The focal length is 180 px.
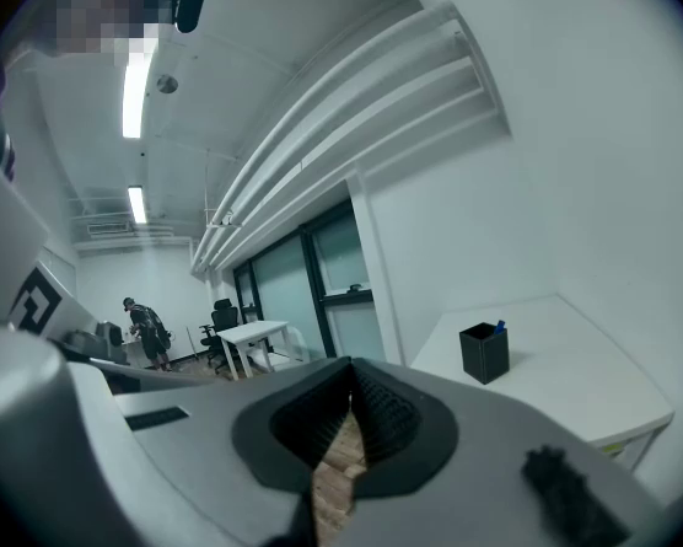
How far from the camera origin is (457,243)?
2.816 ft

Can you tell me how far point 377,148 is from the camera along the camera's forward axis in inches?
42.28

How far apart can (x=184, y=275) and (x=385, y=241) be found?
5.12 meters

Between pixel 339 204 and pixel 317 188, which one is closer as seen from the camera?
pixel 317 188

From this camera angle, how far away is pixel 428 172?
89.8cm

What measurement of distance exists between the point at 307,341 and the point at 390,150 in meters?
2.30

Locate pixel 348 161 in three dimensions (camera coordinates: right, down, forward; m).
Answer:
(0.042, -0.814, 1.219)

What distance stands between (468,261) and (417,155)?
0.68 m

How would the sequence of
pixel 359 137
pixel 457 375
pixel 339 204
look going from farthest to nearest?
pixel 339 204 > pixel 359 137 > pixel 457 375

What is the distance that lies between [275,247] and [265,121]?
164.1 cm

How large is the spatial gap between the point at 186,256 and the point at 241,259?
2.42 m

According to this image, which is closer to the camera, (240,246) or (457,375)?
(457,375)

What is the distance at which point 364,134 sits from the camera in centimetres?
106.3

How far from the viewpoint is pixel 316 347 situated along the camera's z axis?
2.29m

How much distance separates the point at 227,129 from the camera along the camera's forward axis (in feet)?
6.12

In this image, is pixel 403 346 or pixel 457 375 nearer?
pixel 457 375

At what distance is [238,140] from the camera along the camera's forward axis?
2.12 m

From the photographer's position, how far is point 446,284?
0.93 metres

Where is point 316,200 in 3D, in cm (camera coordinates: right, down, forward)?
(-21.7, -60.9, 149.3)

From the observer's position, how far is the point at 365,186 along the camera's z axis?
1.18 meters

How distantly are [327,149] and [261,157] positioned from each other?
18.45 inches

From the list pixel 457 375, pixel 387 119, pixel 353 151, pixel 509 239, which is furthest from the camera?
pixel 353 151

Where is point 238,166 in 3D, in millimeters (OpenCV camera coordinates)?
(-1547, -1566, 2341)
